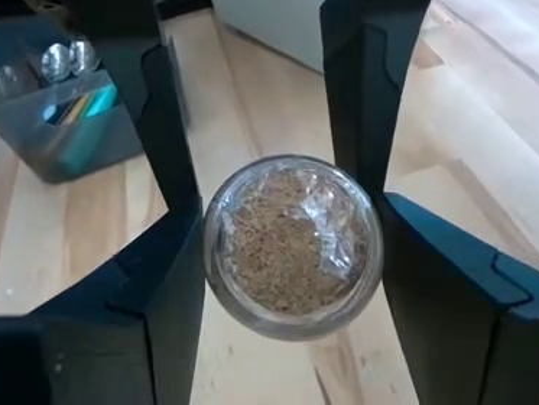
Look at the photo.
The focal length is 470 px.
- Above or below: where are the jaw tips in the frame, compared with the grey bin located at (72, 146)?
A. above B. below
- B.
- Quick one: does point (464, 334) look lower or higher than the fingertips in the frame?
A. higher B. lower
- B.
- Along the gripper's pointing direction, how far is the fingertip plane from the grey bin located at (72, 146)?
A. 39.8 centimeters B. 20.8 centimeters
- B.
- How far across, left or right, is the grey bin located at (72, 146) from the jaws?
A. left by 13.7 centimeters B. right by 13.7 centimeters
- A.
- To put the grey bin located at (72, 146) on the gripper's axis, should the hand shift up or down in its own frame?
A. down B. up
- A.
